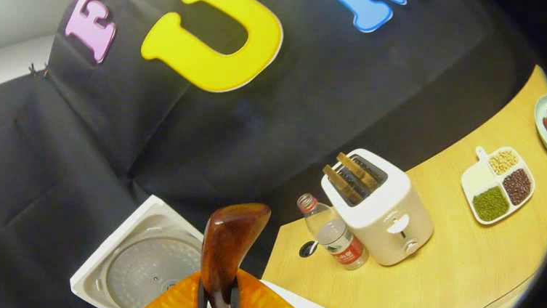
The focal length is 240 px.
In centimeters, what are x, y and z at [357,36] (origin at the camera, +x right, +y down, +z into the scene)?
(20.2, -28.8, 43.3)

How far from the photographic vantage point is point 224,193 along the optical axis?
2.623 feet

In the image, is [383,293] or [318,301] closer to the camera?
[383,293]

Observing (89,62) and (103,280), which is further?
(89,62)

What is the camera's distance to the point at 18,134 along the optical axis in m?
0.58

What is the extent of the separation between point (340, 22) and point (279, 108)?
11.69 inches

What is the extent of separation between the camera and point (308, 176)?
0.68 m

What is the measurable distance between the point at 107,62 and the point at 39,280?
959 millimetres

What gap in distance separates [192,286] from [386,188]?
12.70 inches

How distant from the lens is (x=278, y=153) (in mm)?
668

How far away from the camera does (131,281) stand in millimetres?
354

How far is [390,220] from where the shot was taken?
0.31 m

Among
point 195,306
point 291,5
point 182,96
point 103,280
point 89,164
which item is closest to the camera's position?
point 195,306

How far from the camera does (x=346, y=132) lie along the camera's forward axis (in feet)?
1.89

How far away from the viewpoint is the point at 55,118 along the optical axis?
0.78 meters

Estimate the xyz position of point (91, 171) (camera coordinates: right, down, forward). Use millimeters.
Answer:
(-786, 72, 803)

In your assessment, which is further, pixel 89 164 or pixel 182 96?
pixel 89 164

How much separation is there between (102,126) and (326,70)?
0.91 meters

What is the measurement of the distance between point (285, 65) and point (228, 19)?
18.8 centimetres

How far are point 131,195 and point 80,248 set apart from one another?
366 mm

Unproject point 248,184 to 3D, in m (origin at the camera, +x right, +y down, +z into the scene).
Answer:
(-0.079, 0.113, 0.754)

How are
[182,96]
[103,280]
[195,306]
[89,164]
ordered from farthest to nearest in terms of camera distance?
1. [89,164]
2. [182,96]
3. [103,280]
4. [195,306]

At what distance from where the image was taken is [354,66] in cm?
47.5
